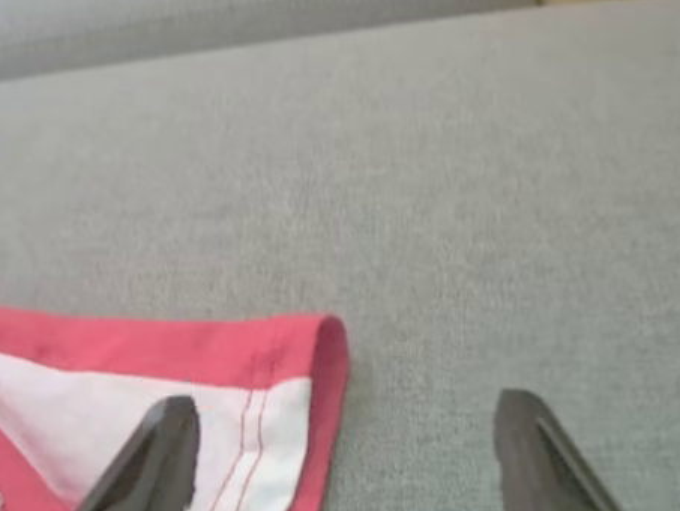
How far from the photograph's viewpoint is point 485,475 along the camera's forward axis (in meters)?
0.17

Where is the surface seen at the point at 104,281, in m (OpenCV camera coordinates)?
(-0.077, 0.009, 0.243)

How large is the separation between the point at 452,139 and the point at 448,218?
0.159 feet

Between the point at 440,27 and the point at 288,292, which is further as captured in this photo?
the point at 440,27

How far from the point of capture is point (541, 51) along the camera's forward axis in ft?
1.10

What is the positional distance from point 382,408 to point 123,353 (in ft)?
0.24

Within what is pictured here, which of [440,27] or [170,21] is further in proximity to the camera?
[170,21]

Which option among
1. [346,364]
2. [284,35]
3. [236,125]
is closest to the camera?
[346,364]

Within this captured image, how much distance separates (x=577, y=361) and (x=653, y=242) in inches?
2.12

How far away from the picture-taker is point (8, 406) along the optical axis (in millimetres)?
189

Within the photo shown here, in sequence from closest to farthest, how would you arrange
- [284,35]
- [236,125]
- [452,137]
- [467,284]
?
[467,284] → [452,137] → [236,125] → [284,35]

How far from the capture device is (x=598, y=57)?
322mm

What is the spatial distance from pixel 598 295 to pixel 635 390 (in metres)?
0.03

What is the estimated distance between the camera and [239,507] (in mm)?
168

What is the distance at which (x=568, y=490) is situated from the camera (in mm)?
85

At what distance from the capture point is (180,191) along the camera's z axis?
278 millimetres

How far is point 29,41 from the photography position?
586 mm

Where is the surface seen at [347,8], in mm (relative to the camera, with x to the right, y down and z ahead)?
(5, -177, 566)

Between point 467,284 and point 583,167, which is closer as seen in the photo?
point 467,284

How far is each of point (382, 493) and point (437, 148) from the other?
14.4 centimetres

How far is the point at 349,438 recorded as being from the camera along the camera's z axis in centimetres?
18.3

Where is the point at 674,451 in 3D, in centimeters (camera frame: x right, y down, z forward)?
(7.9, 4.6, 16.9)

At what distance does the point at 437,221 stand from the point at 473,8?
0.38m
